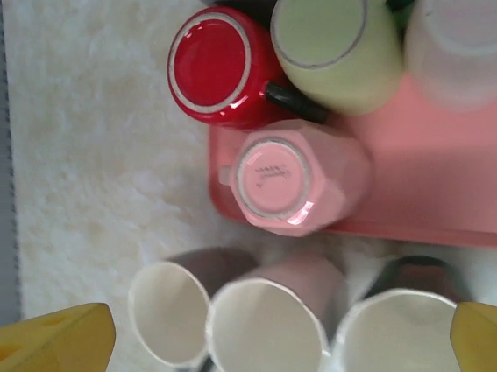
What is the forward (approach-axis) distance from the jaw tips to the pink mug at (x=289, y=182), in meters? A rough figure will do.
0.11

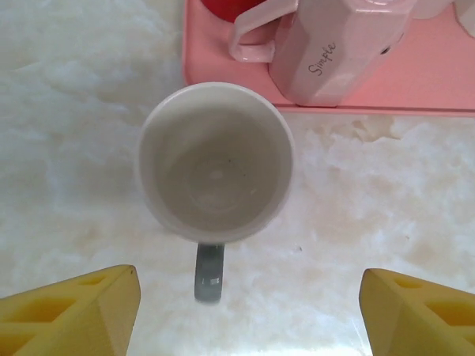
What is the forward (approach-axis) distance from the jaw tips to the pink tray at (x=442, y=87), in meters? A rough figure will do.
0.22

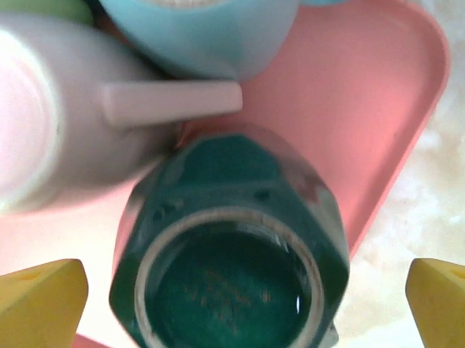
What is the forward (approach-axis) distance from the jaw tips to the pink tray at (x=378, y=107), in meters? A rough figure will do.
0.11

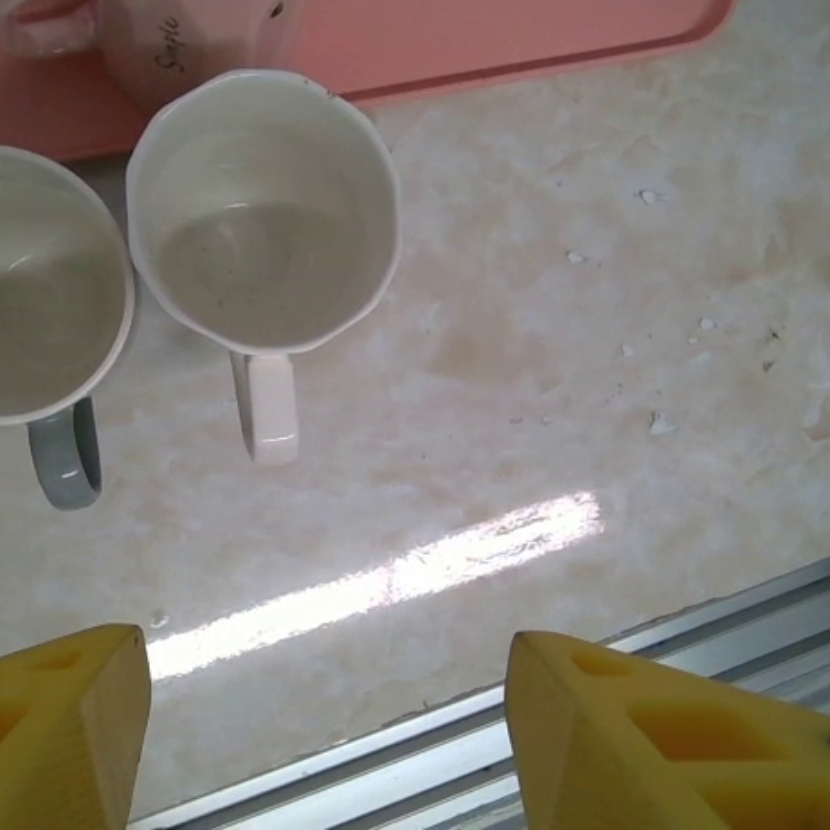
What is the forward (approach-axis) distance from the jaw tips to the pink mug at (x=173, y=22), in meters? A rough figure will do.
0.19

